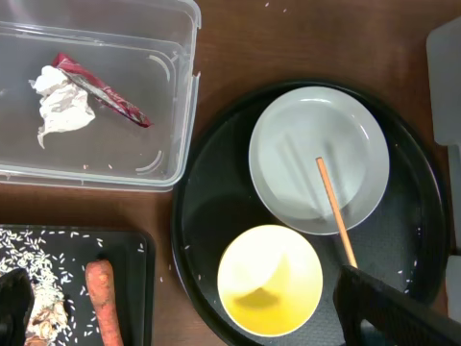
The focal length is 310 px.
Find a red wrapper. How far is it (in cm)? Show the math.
Pixel: (82, 77)
Opposite edges: (56, 58), (148, 126)
Size in pixels = √((148 − 56)² + (126 − 58)²) = 114 px
True size ≈ 13.0 cm
Depth = focal length × true size ÷ size in pixels = 310 × 13.0 ÷ 114 = 35.4 cm
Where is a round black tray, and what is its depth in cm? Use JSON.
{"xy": [401, 238], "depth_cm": 41.3}
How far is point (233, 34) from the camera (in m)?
0.418
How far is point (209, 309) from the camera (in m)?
0.372
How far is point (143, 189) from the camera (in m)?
0.382
